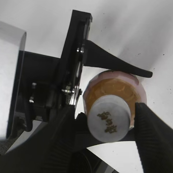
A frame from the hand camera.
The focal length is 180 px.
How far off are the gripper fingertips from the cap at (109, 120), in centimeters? 1.6
